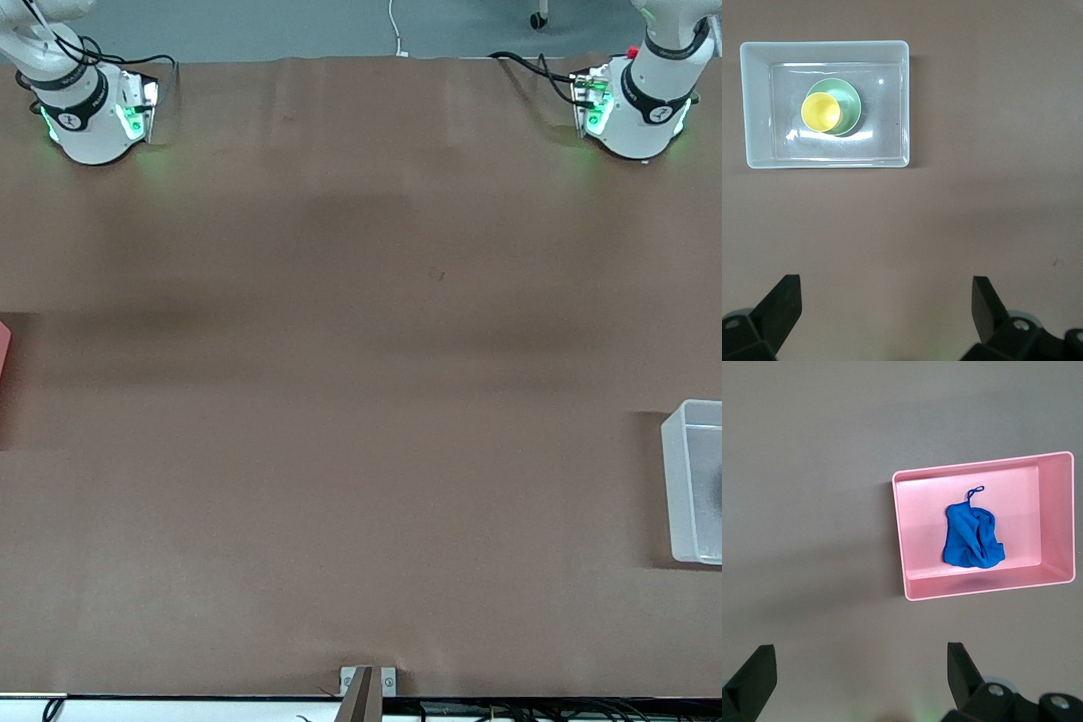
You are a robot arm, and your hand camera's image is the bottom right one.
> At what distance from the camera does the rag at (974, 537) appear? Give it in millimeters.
574 mm
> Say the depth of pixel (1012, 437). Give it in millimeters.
612 mm
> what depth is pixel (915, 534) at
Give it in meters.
0.632 m
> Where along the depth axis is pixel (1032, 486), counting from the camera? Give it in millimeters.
630 mm
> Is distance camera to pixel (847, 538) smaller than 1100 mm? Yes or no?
yes
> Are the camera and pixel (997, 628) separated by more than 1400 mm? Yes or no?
no
